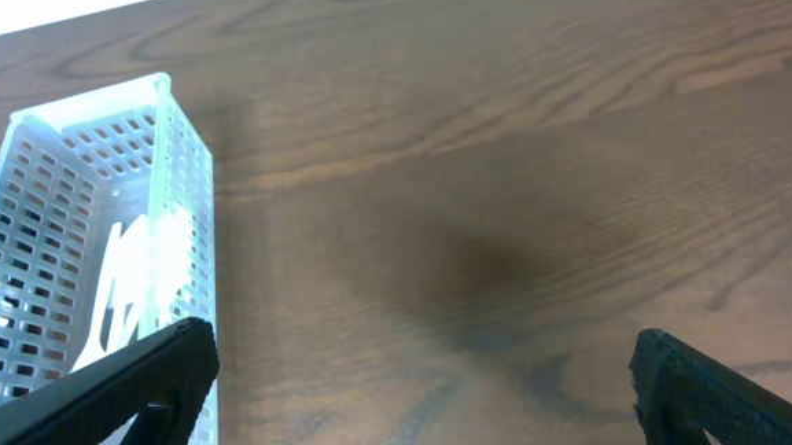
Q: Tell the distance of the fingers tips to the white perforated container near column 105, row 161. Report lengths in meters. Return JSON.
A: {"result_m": 0.399}
